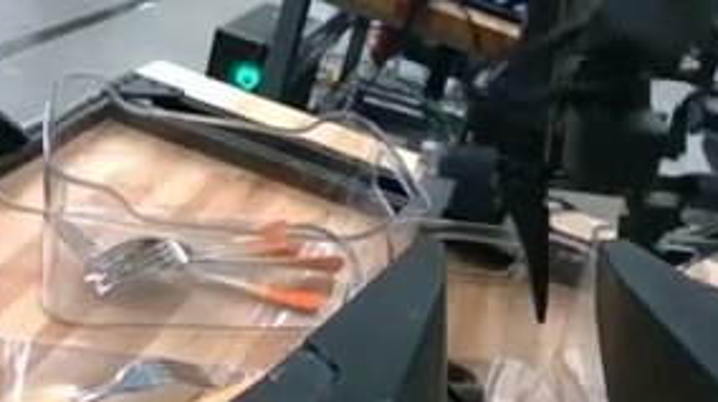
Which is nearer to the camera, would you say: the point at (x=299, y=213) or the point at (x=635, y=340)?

The point at (x=635, y=340)

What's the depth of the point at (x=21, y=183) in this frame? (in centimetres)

66 centimeters

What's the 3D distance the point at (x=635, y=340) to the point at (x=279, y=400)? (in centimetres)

4 centimeters

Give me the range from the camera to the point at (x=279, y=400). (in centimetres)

7 centimeters

